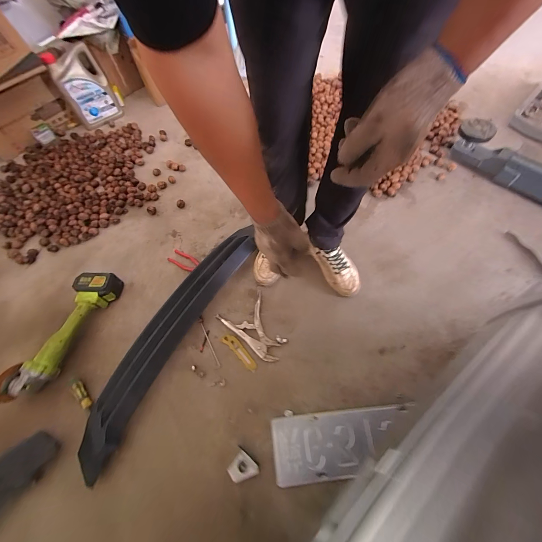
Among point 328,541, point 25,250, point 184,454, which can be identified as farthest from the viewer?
point 25,250

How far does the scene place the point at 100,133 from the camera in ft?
4.164

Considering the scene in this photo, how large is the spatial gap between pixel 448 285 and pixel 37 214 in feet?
5.051

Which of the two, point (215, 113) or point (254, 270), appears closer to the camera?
point (215, 113)

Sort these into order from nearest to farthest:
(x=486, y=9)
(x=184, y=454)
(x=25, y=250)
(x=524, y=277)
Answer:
(x=486, y=9) → (x=184, y=454) → (x=524, y=277) → (x=25, y=250)

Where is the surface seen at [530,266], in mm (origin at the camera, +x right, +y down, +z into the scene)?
(807, -14, 795)

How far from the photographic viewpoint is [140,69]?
3.942ft

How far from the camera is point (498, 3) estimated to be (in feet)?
0.733

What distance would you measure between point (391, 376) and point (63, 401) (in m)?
0.897

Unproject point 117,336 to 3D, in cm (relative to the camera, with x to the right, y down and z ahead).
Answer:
(-47.7, 20.3, 79.7)

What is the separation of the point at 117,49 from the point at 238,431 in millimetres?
1703

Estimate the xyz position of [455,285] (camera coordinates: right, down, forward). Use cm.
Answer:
(59.4, 4.5, 82.2)

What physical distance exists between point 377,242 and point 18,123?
162.7 cm

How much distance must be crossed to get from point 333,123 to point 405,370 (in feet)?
3.435

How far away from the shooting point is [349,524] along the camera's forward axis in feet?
0.879

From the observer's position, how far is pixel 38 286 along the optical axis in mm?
884

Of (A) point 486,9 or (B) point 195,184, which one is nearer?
(A) point 486,9

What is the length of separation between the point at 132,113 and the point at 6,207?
2.361 feet

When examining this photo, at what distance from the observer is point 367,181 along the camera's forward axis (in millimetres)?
329

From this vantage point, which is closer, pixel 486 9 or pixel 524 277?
pixel 486 9

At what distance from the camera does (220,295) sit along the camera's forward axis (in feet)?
2.799

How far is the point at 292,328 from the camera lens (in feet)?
2.561

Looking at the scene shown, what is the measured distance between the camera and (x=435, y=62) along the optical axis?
9.91 inches
